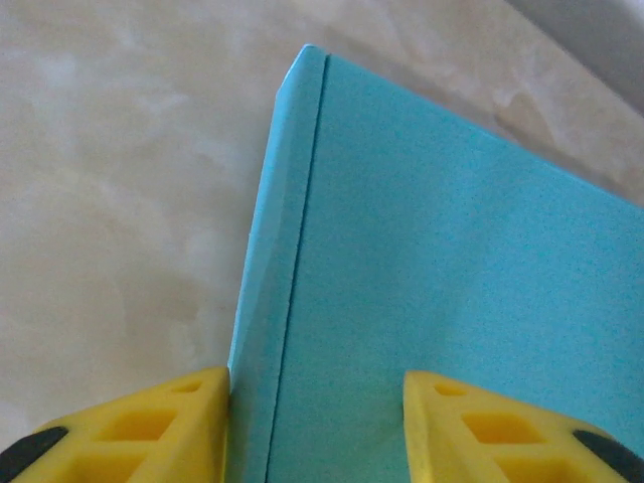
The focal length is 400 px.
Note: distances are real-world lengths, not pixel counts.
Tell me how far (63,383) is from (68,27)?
97 millimetres

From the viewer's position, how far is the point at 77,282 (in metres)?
0.105

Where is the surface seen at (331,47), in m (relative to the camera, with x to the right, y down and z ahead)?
(0.006, -0.073, 0.146)

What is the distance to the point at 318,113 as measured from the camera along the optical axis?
105 mm

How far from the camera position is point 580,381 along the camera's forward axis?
0.137 metres

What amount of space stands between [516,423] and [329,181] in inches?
2.63

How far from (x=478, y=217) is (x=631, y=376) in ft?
0.318

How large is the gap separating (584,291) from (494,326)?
1.82 inches

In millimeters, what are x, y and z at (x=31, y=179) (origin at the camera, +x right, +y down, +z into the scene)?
(-74, -17, 103)

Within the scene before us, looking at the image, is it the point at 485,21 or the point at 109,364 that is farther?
the point at 485,21

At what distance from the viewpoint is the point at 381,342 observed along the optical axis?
10.4cm

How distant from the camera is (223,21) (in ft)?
0.424

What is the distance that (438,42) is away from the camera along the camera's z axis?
169 millimetres

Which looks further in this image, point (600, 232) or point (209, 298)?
point (600, 232)

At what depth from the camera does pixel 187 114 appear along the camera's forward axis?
0.121 m

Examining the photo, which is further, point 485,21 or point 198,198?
point 485,21

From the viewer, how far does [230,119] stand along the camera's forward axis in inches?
5.00

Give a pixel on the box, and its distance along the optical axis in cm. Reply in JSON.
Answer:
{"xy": [444, 302], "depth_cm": 11.4}
